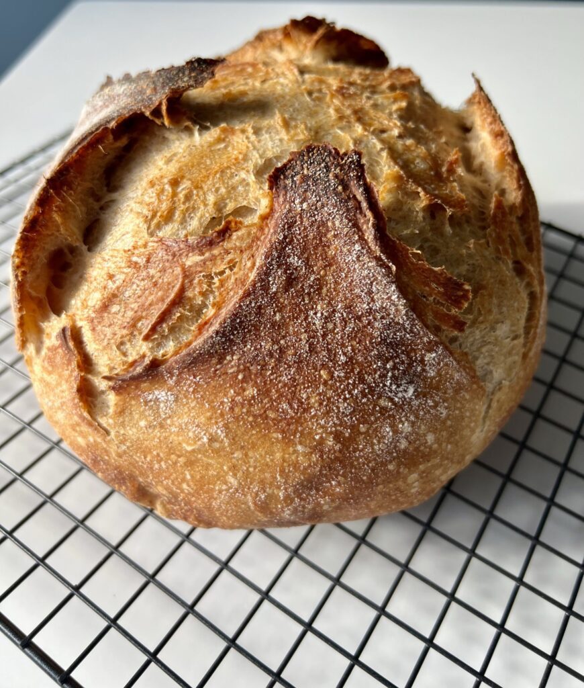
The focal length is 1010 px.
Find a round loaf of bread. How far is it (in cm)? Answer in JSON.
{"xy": [280, 285], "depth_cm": 37.0}
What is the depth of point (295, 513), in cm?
38.8
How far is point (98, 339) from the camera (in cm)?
38.9
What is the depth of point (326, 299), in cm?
37.0
